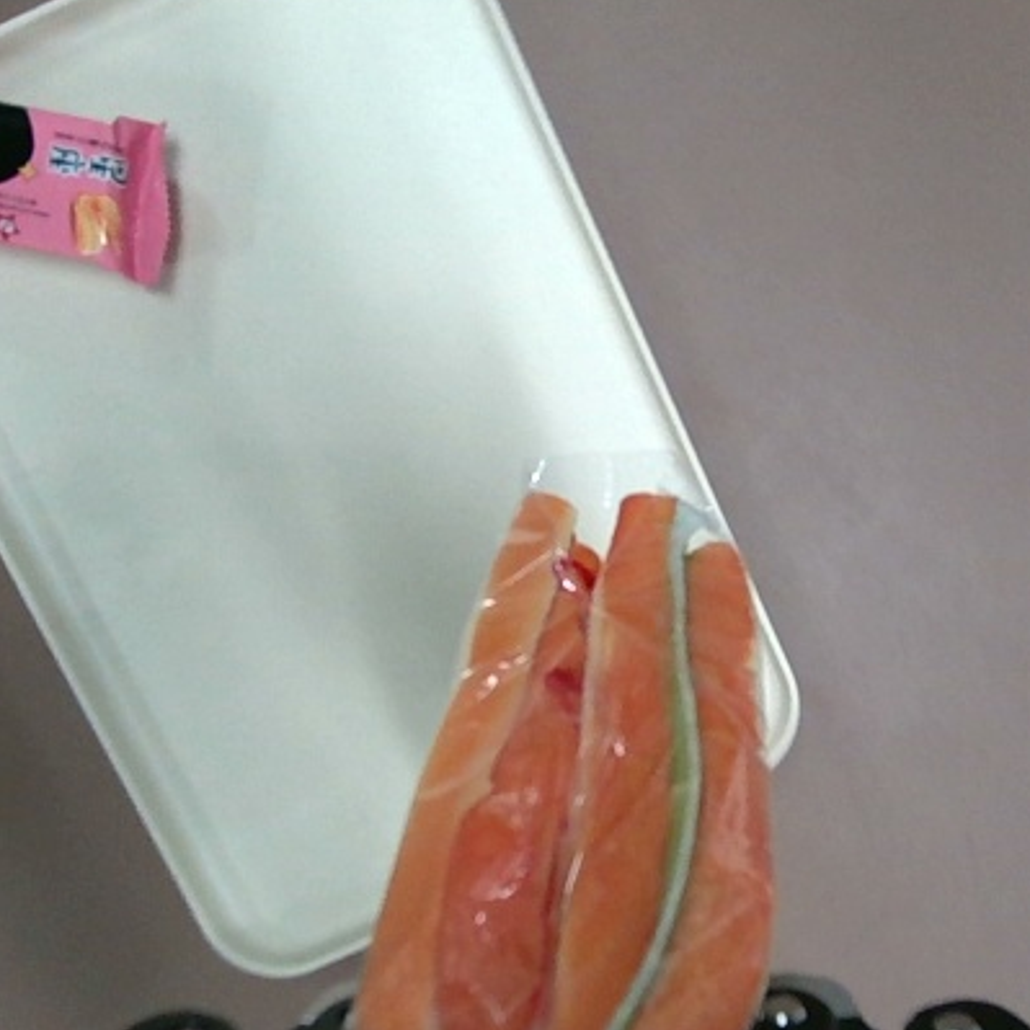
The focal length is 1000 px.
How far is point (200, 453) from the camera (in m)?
0.397
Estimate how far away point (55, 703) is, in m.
0.410
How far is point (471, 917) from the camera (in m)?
0.105
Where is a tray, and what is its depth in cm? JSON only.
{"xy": [246, 476], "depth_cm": 39.9}
